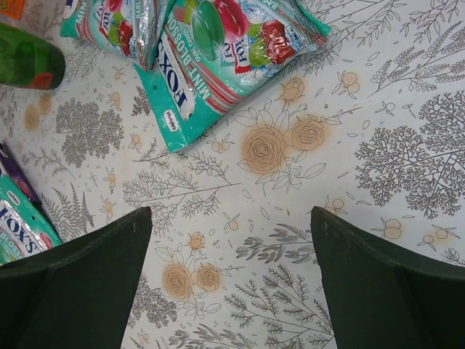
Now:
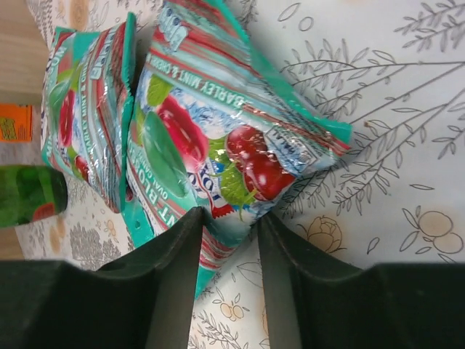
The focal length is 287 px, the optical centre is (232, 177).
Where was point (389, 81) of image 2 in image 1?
[344, 6]
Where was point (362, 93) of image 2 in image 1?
[330, 11]
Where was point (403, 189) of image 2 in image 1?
[339, 62]
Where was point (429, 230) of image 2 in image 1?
[346, 82]
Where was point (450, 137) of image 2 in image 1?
[364, 36]
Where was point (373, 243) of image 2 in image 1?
[319, 91]
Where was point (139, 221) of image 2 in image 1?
[157, 85]
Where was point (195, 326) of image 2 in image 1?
[186, 164]
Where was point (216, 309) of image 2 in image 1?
[208, 147]
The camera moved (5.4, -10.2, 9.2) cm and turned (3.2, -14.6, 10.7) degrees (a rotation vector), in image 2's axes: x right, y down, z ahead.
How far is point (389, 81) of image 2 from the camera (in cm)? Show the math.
Match in image 1: (344, 6)
Lens distortion: small
Without the rotation = (344, 6) rotated by (-3.2, 14.6, -10.7) degrees = (395, -19)
Disparity in y = -19 − 81 = -100 px
Pixels from centre = -19 − 177 = -196 px
Depth = (focal length × move down − pixels from centre × move ahead) / disparity = (287 × (-10.2) − (-196) × 9.2) / (-100) = (-2927.4 − (-1803.2)) / (-100) = -1124.2 / (-100) = 11.2 cm
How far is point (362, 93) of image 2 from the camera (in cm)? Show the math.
Match in image 1: (330, 11)
Lens distortion: small
Without the rotation = (330, 11) rotated by (-3.2, 14.6, -10.7) degrees = (380, -9)
Disparity in y = -9 − 93 = -102 px
Pixels from centre = -9 − 177 = -186 px
Depth = (focal length × move down − pixels from centre × move ahead) / disparity = (287 × (-10.2) − (-186) × 9.2) / (-102) = (-2927.4 − (-1711.2)) / (-102) = -1216.2 / (-102) = 11.9 cm
